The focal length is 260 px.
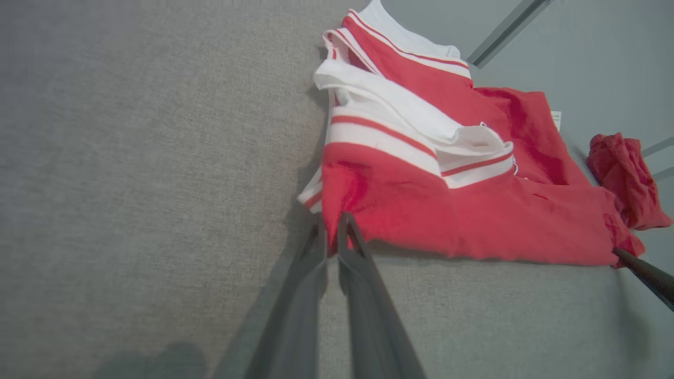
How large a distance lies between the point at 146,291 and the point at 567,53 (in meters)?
1.017

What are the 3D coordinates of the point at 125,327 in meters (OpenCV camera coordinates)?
(-0.074, 0.044, 0.087)

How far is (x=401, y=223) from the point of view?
0.125 metres

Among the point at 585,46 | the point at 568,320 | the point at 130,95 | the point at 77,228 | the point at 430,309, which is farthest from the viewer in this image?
the point at 585,46

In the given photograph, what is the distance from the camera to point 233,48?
158 mm

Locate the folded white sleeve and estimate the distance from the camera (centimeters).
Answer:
[400,107], 15.2 centimeters

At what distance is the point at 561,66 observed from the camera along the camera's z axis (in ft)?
2.318

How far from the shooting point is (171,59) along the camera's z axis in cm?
13.5

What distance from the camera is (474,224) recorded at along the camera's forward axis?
0.162m

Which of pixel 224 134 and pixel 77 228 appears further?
pixel 224 134

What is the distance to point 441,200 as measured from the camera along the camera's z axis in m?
0.132

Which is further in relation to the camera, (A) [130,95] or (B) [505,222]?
(B) [505,222]

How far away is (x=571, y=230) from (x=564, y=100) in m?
0.856

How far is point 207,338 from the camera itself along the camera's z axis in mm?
97

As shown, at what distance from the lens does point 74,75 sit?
10.9cm

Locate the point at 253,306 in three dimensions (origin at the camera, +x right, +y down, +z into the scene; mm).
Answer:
(-35, 44, 107)

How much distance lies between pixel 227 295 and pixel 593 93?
116.0 cm

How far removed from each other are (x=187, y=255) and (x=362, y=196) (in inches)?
3.01
